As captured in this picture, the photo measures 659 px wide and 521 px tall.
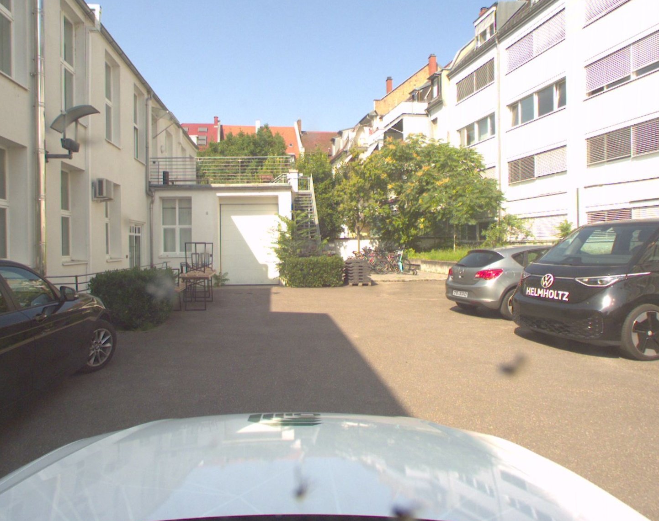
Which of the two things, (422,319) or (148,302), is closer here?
(148,302)

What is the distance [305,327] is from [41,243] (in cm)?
565

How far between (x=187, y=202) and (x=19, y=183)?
31.3 feet

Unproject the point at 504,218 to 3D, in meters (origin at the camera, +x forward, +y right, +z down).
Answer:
(22.69, 8.38, -2.06)

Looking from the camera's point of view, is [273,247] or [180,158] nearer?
[273,247]

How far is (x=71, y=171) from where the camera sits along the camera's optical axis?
11005 millimetres

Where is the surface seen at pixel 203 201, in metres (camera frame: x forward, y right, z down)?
(17.33, -5.13, -2.33)

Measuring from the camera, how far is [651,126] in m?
20.7

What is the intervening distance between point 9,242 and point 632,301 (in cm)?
1062

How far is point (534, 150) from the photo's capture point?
23.1 m

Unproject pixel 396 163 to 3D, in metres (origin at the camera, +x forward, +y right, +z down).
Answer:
(24.67, 3.54, -5.25)

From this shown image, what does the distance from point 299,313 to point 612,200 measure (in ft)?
50.5

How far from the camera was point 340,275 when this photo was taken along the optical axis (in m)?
16.5

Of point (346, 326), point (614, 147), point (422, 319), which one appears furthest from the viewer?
point (614, 147)

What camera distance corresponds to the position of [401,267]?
2095cm

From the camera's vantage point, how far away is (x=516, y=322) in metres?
7.55

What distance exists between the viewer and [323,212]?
2830 cm

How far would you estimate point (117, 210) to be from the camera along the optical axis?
45.6 feet

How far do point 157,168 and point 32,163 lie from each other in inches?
425

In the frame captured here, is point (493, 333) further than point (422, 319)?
No

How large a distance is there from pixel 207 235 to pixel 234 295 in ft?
16.7

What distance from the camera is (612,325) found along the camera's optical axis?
618 centimetres

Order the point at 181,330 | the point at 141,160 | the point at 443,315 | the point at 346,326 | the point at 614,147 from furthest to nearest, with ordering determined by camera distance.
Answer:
1. the point at 614,147
2. the point at 141,160
3. the point at 443,315
4. the point at 346,326
5. the point at 181,330
